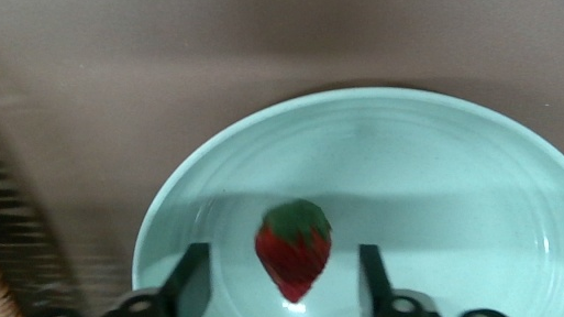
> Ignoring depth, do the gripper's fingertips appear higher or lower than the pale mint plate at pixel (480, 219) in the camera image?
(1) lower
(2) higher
1
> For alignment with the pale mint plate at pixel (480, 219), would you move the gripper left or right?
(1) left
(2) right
2
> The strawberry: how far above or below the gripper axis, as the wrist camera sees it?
0.2 inches up
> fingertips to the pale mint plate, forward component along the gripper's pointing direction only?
0.7 inches
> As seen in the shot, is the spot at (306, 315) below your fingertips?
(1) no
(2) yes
2
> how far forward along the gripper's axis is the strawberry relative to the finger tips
0.5 inches
